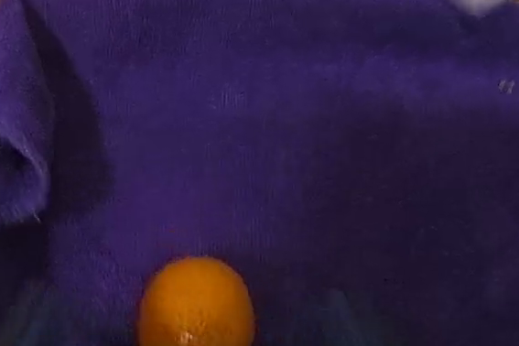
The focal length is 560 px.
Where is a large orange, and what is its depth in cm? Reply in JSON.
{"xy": [196, 318], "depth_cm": 13.9}
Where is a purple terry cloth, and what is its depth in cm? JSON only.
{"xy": [425, 156], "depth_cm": 20.0}
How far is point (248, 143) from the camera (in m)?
0.199
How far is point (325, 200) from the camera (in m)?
0.188
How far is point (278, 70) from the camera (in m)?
0.211
